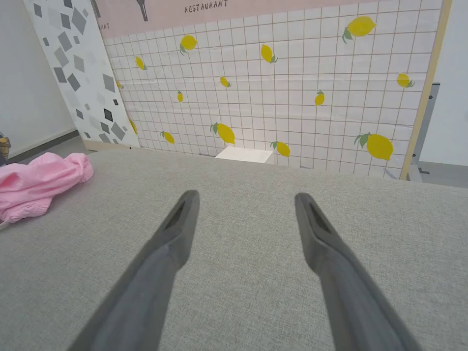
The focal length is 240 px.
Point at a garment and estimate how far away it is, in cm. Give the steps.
Location: (10, 195)
Edge pixels: (13, 163), (31, 216)
Size in pixels = √((31 − 13)² + (216 − 163)²) = 56 px
Actual size ≈ 8.2 cm
Depth = focal length × actual size ÷ size in pixels = 240 × 8.2 ÷ 56 = 35.1 cm
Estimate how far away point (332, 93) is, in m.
0.770
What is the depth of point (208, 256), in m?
0.265
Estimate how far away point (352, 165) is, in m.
0.856
